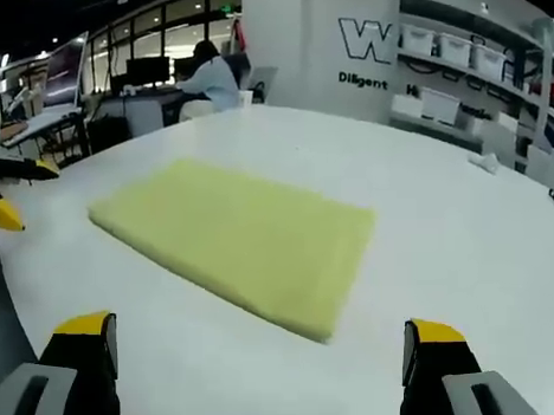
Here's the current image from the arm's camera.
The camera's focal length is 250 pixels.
**For my depth test, please say which of the surface at 426,266 and the surface at 382,54 is the farther object.**
the surface at 382,54

**What's the depth to the surface at 124,77? Answer in cm. Write numbers in words.**
two hundred thirteen centimetres

**The surface at 308,349 — depth? Answer in cm. Write numbers in words.**
eighteen centimetres

**For the surface at 320,4 and the surface at 219,37, whose distance to the camera is larger?**
the surface at 219,37

**Under 16 centimetres from the camera, the surface at 446,266?**
no

